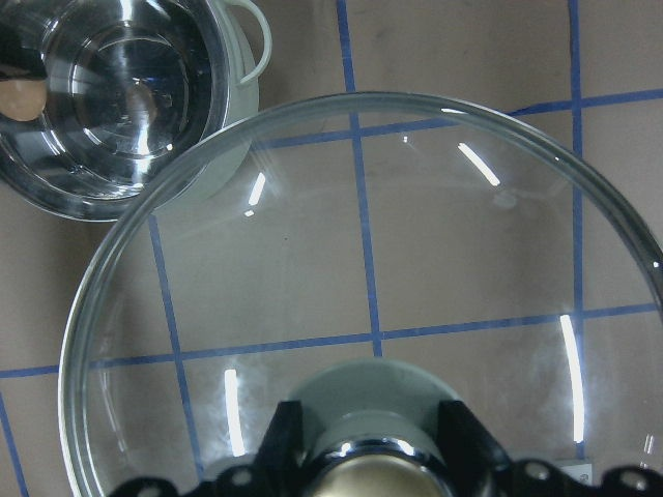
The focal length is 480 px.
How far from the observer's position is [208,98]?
46.9 cm

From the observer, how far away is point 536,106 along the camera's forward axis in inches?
20.14

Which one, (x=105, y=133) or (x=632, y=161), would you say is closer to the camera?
(x=105, y=133)

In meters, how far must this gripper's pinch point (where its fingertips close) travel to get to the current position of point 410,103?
0.126

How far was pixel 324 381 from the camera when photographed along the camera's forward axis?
0.151 metres

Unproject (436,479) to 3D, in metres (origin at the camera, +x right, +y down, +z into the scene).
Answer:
(0.025, 0.059, 0.121)

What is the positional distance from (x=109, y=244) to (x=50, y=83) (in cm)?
36.0

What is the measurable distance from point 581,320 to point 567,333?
23 millimetres

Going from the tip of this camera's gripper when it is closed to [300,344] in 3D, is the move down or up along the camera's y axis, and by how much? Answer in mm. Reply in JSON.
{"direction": "down", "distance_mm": 58}

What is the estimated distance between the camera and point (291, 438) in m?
0.135

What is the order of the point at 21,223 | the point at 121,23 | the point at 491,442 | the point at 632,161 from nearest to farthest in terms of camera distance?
the point at 491,442
the point at 121,23
the point at 632,161
the point at 21,223

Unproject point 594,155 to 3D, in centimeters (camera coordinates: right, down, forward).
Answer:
(27.9, -9.7, 52.0)

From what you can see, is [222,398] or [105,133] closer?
[105,133]

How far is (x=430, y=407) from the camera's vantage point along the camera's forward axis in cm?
14.7

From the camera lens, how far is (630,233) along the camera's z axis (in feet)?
0.625

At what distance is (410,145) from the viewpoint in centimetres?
52.1

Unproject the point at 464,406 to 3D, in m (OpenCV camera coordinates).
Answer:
(0.038, 0.049, 0.145)

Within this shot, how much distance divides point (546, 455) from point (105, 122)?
621 mm

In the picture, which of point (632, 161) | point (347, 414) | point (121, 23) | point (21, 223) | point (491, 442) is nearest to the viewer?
point (491, 442)

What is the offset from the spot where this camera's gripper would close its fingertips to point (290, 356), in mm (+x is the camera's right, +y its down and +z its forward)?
(-67, 73, 412)

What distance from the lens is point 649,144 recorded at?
516 mm

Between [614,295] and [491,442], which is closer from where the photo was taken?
[491,442]

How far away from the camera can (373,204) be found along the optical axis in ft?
1.764

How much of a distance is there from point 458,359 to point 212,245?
1.040 feet

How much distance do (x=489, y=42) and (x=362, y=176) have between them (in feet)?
0.629

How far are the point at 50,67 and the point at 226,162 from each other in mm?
194

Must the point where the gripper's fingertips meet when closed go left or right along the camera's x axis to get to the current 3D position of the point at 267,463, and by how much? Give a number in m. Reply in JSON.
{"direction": "left", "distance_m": 0.028}
